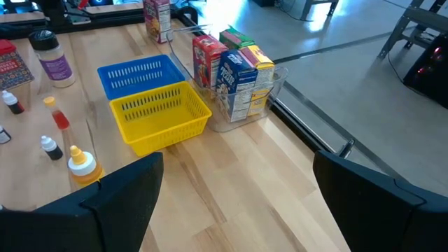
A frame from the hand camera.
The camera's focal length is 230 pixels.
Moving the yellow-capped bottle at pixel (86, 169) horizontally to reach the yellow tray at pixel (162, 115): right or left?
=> right
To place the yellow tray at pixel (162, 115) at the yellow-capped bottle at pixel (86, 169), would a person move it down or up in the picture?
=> down
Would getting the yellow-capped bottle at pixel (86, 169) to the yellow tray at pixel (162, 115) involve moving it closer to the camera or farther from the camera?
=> farther
